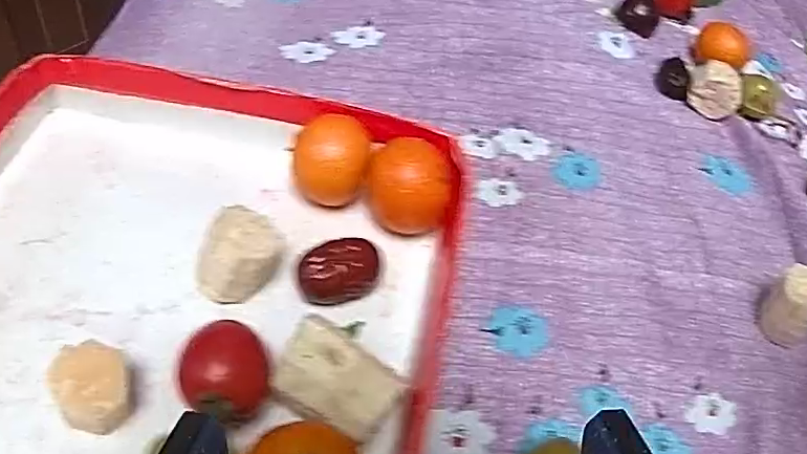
Question: If one arm comes in from the left edge of the photo and another from the right, which arm is nearer to the red tomato at <222, 363>, left or right?
Answer: left

Question: Suppose the red tomato at <222, 363> gets packed so it sits right over the red date at <344, 268>. In the photo, does the red tomato at <222, 363> move left or right?
Answer: right

Question: If you slide a sheet of paper down over the printed photo from its top edge, which of the pale beige chunk at <327, 377> or the red date at <344, 268> gets hidden first?
Answer: the red date

